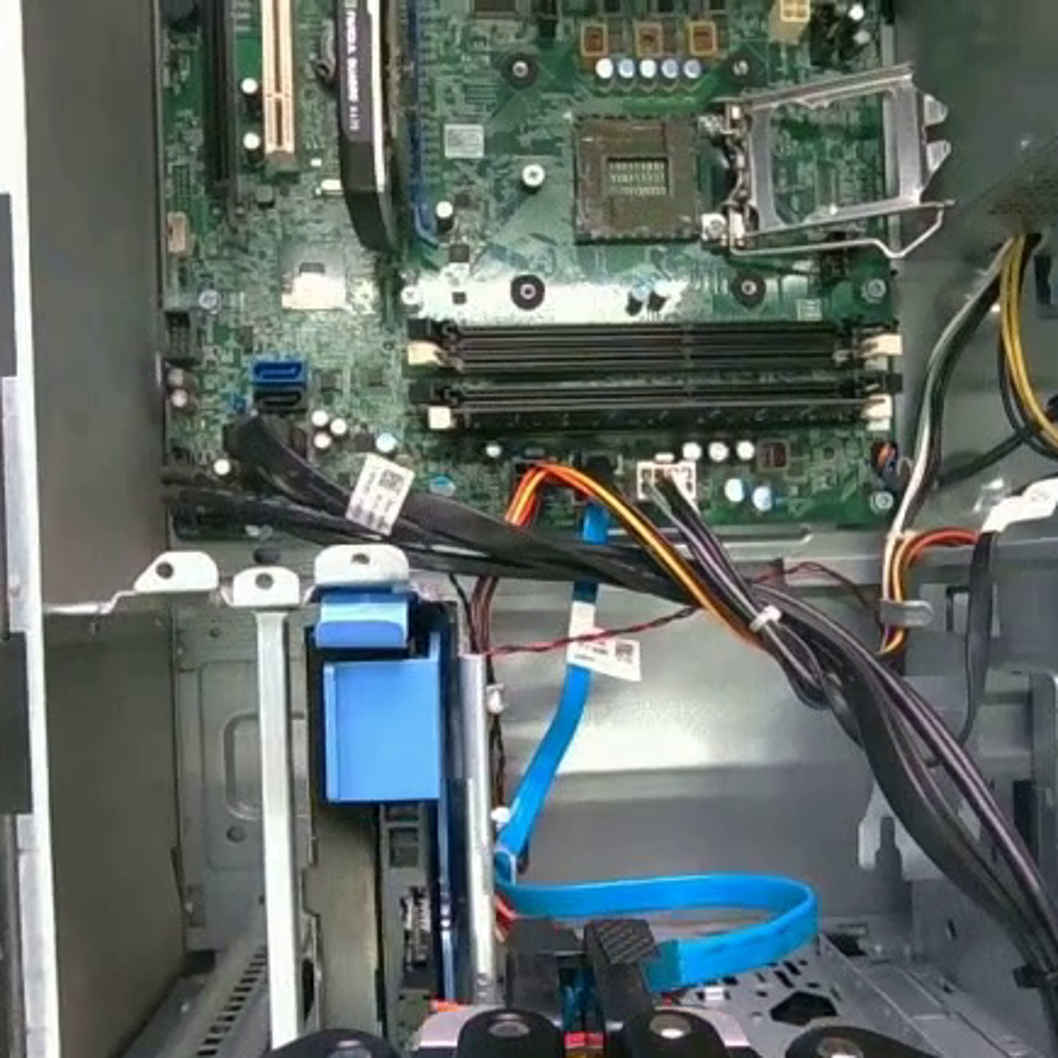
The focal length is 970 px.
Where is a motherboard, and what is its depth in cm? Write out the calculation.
Pixel: (463, 220)
Edge pixels: (166, 263), (888, 263)
Size in pixels = 888 − 166 = 722 px
Real size ≈ 24.2 cm
Distance from the camera = focal length × real size / size in pixels = 970 × 24.2 / 722 = 32.5 cm
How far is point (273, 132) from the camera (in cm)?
30.5
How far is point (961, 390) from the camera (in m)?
0.34
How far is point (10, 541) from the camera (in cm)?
16.7
